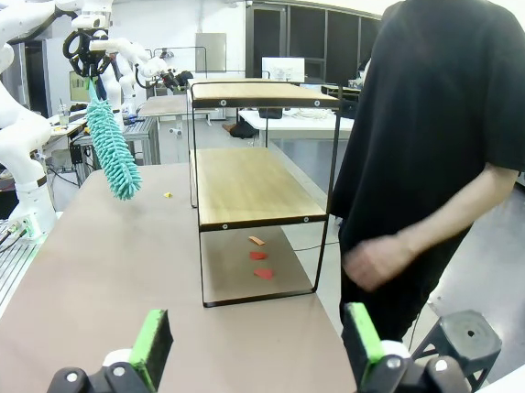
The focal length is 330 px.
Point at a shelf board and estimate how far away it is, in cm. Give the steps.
Pixel: (248, 190)
Edge pixels: (198, 190), (300, 184)
Apparent size = √((300 − 198)² + (190 − 184)²) = 102 px
Physical size ≈ 18.8 cm
Distance = focal length × physical size / apparent size = 330 × 18.8 / 102 = 60.8 cm
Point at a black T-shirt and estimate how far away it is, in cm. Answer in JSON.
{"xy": [445, 104], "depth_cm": 43.7}
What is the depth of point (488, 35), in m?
0.348
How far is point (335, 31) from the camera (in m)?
7.017
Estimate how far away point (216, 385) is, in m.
0.402
